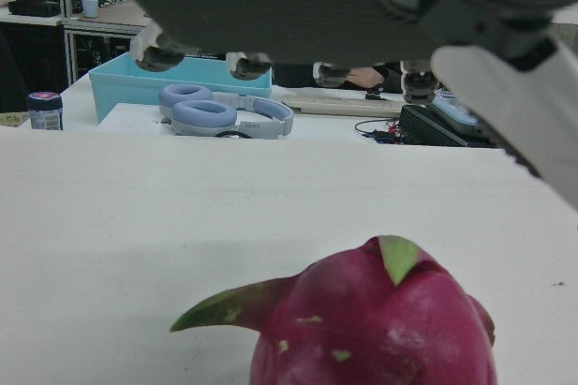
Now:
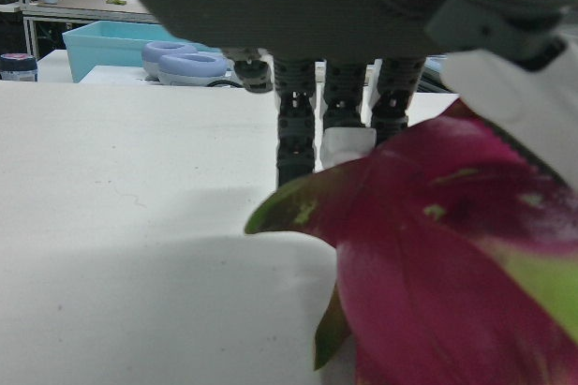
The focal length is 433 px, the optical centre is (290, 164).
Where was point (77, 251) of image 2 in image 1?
[55, 349]
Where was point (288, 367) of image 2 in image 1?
out of view
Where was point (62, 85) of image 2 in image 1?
[78, 135]
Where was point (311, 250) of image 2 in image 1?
hidden
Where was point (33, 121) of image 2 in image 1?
[44, 182]
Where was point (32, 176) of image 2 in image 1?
[31, 253]
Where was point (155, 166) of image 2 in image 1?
[146, 242]
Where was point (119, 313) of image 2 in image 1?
out of view
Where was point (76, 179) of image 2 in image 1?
[70, 258]
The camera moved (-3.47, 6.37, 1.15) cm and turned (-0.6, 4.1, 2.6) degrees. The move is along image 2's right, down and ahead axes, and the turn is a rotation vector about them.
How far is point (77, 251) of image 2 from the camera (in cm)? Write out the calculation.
In image 1: (55, 349)
Lens distortion: small
Without the rotation = (55, 349) rotated by (0.6, -4.1, -2.6) degrees = (23, 363)
Parallax in y = 363 − 251 = 112 px
Pixels from centre = 363 − 164 = 199 px
Depth = (focal length × move down − pixels from centre × move ahead) ÷ parallax = (433 × 6.37 − 199 × 1.15) ÷ 112 = (2758.21 − 228.85) ÷ 112 = 2529.36 ÷ 112 = 22.6 cm
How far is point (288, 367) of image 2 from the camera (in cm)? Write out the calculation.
In image 1: out of view, so can't triangulate
Depth by eye ≈ 17.0 cm
